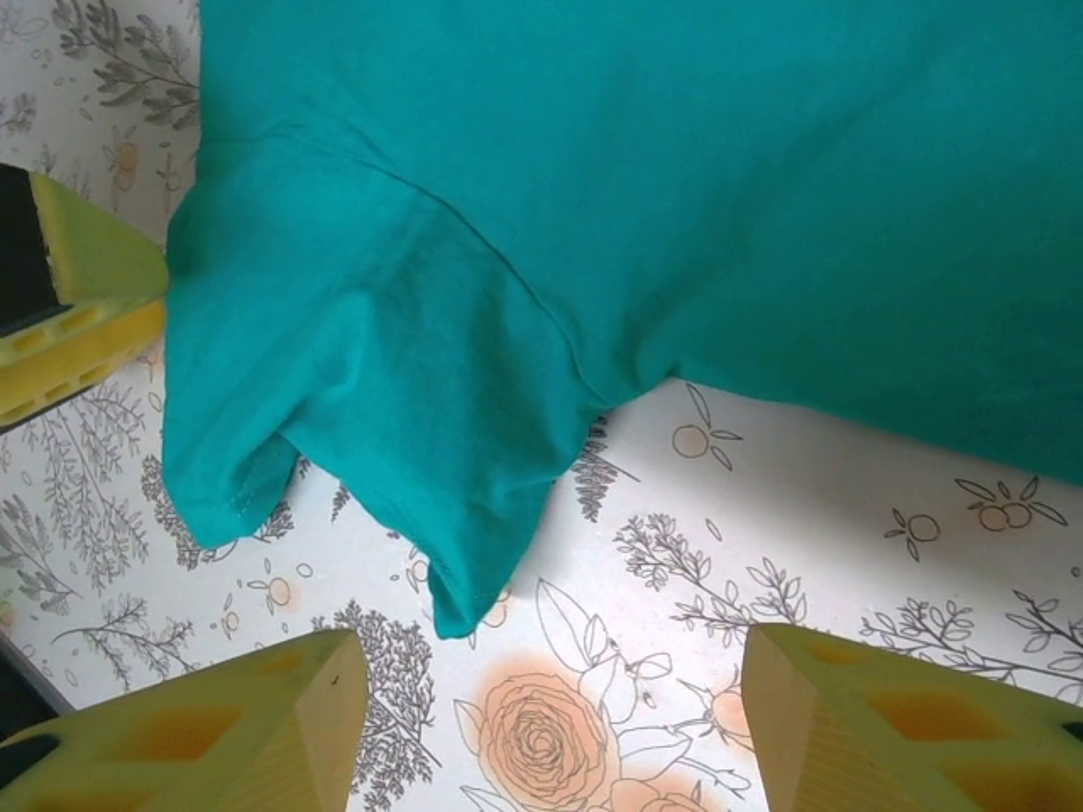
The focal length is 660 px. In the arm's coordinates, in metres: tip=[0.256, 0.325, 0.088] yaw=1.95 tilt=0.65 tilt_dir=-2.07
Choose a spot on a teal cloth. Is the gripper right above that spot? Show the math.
Teal cloth: pixel (467, 220)
Spot straight below the gripper: (683, 564)
Offset right in the picture ≈ -0.050 m
Offset up in the picture ≈ 0.088 m
Picture right, in the arm's axes = (cos(yaw), sin(yaw)) = (cos(1.95), sin(1.95)) = (-0.370, 0.929)
Picture up, in the arm's axes = (-sin(yaw), cos(yaw)) = (-0.929, -0.370)
Move = offset right · picture right + offset up · picture up = -0.050 · (-0.370, 0.929) + 0.088 · (-0.929, -0.370) = (-0.063, -0.079) m
Target = tip + move = (0.256, 0.325) + (-0.063, -0.079) = (0.193, 0.246) m
Length of the move = √((-0.063)² + (-0.079)²) = 0.101 m
Lined up (within 0.02 m)? 0.101 ≥ 0.02, so no
